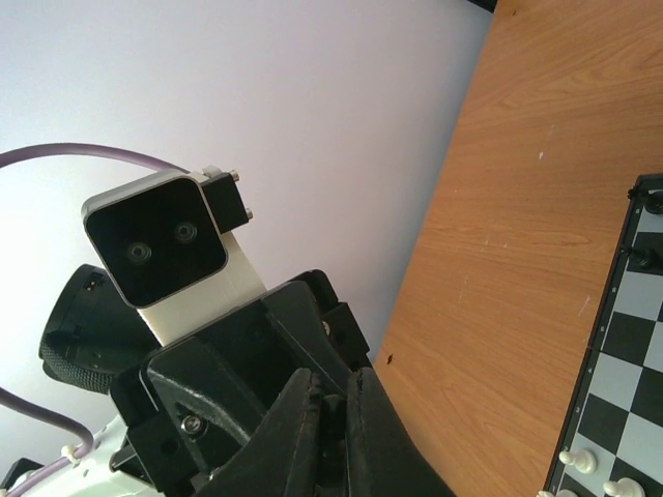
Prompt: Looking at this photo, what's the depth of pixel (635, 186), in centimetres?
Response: Roughly 31.6cm from the viewpoint.

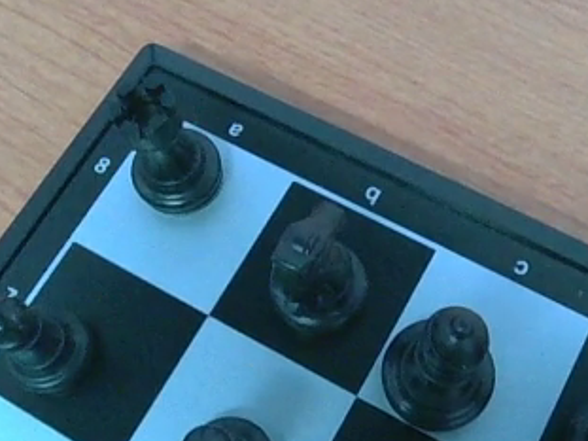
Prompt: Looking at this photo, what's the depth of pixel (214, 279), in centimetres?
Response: Roughly 14.2cm from the viewpoint.

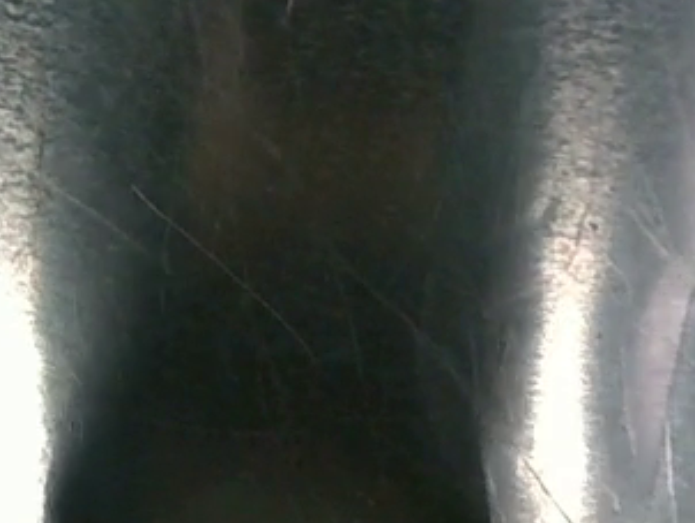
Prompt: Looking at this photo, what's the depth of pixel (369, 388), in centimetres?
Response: Roughly 9.4cm from the viewpoint.

